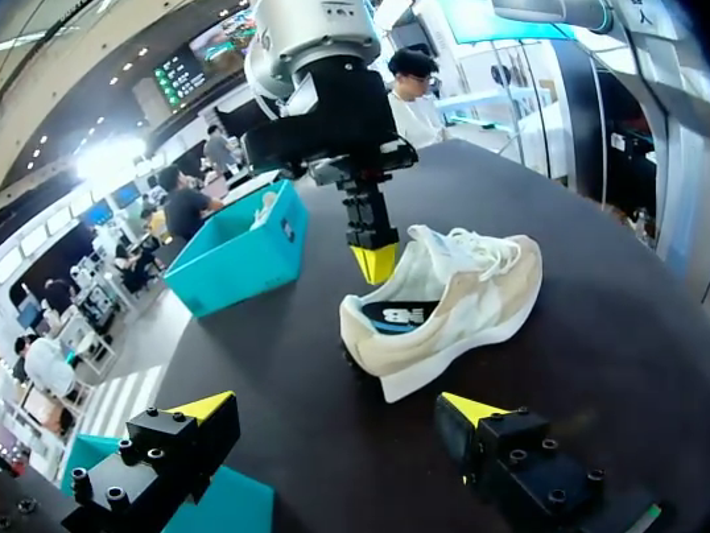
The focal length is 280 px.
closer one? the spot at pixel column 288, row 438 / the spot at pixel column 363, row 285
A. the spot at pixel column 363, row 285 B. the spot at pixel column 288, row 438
B. the spot at pixel column 288, row 438

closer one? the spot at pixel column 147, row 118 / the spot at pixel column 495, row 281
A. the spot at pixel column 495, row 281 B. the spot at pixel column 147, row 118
A. the spot at pixel column 495, row 281

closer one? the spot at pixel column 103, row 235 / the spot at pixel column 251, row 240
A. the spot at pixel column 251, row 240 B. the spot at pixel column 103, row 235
A. the spot at pixel column 251, row 240

